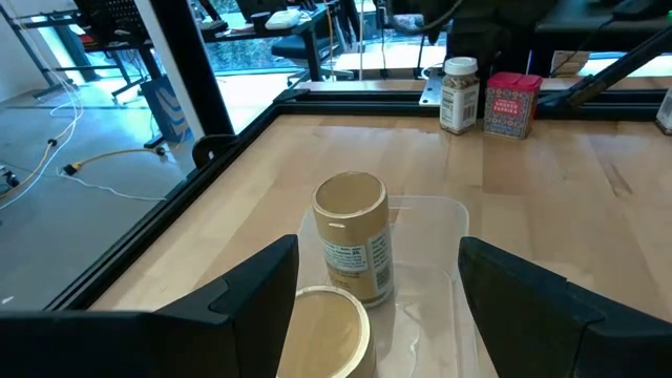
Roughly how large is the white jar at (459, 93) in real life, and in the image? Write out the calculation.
Real size: about 11.0 cm
Opposite edges: (456, 133), (462, 57)
Apparent size = sqrt((462 - 456)^2 + (133 - 57)^2) = 76 px
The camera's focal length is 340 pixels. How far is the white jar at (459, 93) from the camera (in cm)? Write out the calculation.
Depth = focal length * real size / apparent size = 340 * 11.0 / 76 = 49.2 cm
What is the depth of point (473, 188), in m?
0.425
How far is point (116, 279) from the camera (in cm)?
38.6
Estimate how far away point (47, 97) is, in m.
4.417
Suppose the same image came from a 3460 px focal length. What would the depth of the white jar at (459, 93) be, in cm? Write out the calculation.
Depth = focal length * real size / apparent size = 3460 * 11.0 / 76 = 500.8 cm
